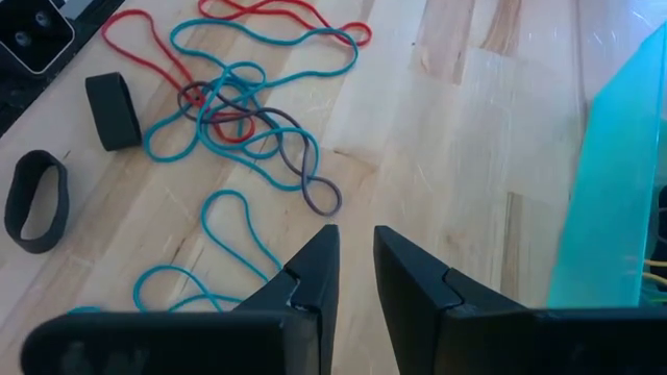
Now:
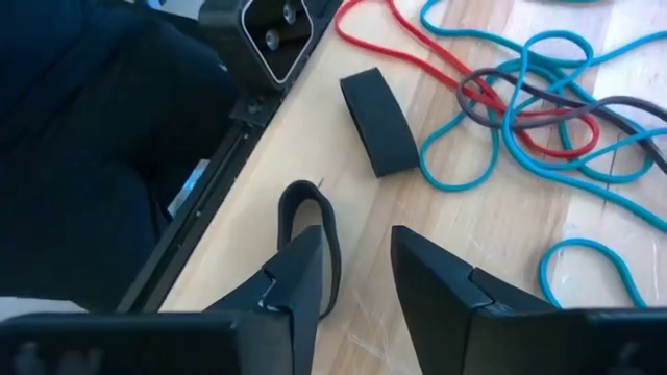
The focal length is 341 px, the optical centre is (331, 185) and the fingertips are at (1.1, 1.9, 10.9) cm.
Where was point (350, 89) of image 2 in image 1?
[92, 86]
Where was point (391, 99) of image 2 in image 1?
[122, 97]
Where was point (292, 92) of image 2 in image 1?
[54, 82]
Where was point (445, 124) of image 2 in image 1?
[169, 117]
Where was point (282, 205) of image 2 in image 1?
[19, 167]
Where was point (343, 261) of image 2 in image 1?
[72, 206]
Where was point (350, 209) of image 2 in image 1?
[88, 173]
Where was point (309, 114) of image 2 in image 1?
[64, 101]
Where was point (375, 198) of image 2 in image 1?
[109, 165]
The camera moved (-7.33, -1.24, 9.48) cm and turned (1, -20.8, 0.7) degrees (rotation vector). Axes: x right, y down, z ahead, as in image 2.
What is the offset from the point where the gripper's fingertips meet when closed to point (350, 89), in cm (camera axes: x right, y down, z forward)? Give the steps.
In image 1: (92, 86)
Lens distortion: small
Corrected for the turn = (92, 86) rotated by (-1, 20.8, -0.7) degrees = (244, 109)
Shift in x = 244 - 350 = -106 px
Pixels from centre = 244 - 331 = -87 px
Depth = (focal length × move right - pixels from centre × move ahead) / shift = (341 × (-7.33) - (-87) × 9.48) / (-106) = (-2499.53 - (-824.76)) / (-106) = -1674.77 / (-106) = 15.8 cm
Right of the camera = (x - centre x) × depth / focal length = (350 - 331) × 15.8 / 341 = 0.9 cm
Down from the camera = (y - centre y) × depth / focal length = (89 - 185) × 15.8 / 341 = -4.4 cm
From the fingertips = (right, down, depth) - fingertips = (0.9, -4.4, 15.8) - (1.1, 1.9, 10.9) = (-0.2, -6.3, 4.9) cm
If I closed now, would that point be between the fingertips? no
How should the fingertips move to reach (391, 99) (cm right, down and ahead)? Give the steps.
In image 1: (122, 97)
Lens distortion: small
Corrected for the turn = (122, 97) rotated by (-1, 20.8, -0.7) degrees = (266, 116)
Shift in x = 266 - 391 = -125 px
Pixels from centre = 266 - 331 = -65 px
Depth = (focal length × move right - pixels from centre × move ahead) / shift = (341 × (-7.33) - (-65) × 9.48) / (-125) = (-2499.53 - (-616.2)) / (-125) = -1883.33 / (-125) = 15.1 cm
Right of the camera = (x - centre x) × depth / focal length = (391 - 331) × 15.1 / 341 = 2.7 cm
Down from the camera = (y - centre y) × depth / focal length = (99 - 185) × 15.1 / 341 = -3.8 cm
From the fingertips = (right, down, depth) - fingertips = (2.7, -3.8, 15.1) - (1.1, 1.9, 10.9) = (1.6, -5.7, 4.2) cm
If I closed now, would that point be between the fingertips? no
